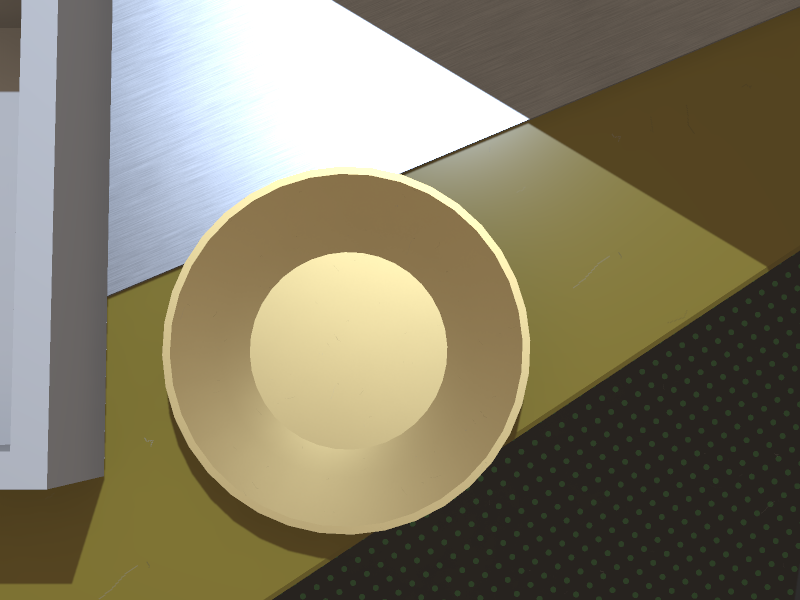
Operator: depth of the spot at pixel (x=633, y=278)
(in mm) Tell me briefly.
Robot: 480 mm from the camera.
Operator: How far back from the lens is the plate @ (x=346, y=350) (mm)? Tell me briefly.
Robot: 474 mm from the camera.
Operator: If you measured from the camera, how much farther would the spot at pixel (x=383, y=542) be than the spot at pixel (x=700, y=65) (mm)? Tell me briefly.
Robot: About 711 mm further away.
Operator: Depth of the spot at pixel (x=617, y=574) from the viewer (mm)? Tell me briefly.
Robot: Around 1194 mm.
Operator: I'd like the distance from the camera to the spot at pixel (x=425, y=399). (in mm) Tell me briefly.
Robot: About 472 mm.
